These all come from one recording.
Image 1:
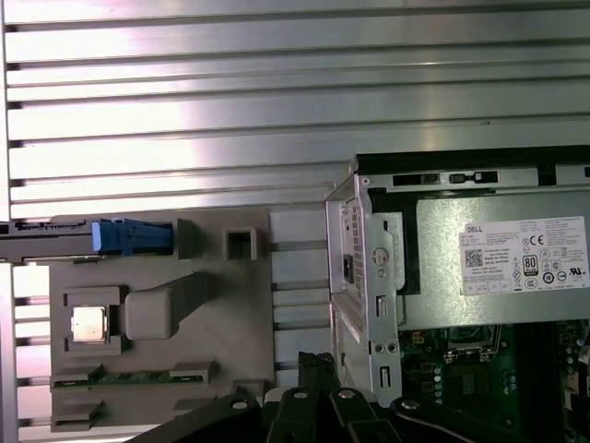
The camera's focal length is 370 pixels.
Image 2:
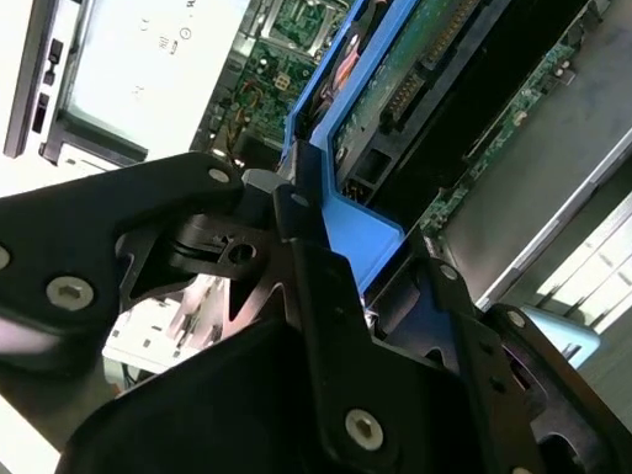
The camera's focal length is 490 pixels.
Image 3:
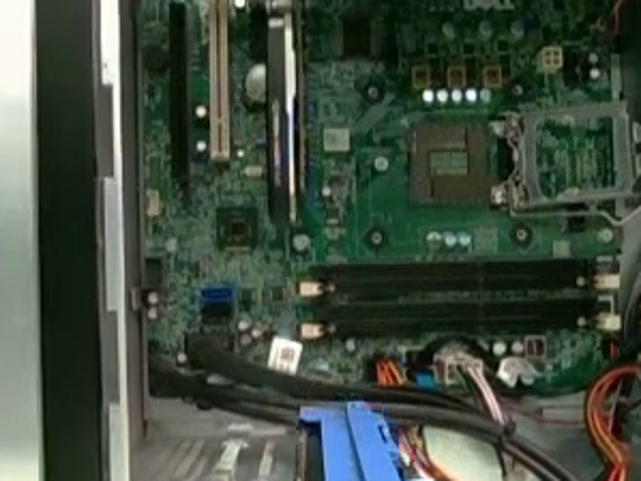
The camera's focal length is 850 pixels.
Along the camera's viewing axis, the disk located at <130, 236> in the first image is 0.239 m out.
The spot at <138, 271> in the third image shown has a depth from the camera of 0.428 m.
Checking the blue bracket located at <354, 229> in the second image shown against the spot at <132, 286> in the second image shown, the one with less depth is the spot at <132, 286> in the second image shown.
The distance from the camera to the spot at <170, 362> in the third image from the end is 0.356 m.
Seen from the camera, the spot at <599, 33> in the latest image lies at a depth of 0.444 m.
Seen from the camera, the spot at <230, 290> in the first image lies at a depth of 0.361 m.
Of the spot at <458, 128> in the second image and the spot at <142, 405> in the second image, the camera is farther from the spot at <458, 128> in the second image.
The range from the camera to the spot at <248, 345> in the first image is 0.359 m.
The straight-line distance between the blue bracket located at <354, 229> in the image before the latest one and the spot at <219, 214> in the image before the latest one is 0.042 m.
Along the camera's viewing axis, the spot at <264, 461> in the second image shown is 0.062 m out.
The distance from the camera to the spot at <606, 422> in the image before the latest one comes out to 0.096 m.
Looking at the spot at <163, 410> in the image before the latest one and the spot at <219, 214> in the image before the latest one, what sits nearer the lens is the spot at <163, 410> in the image before the latest one.
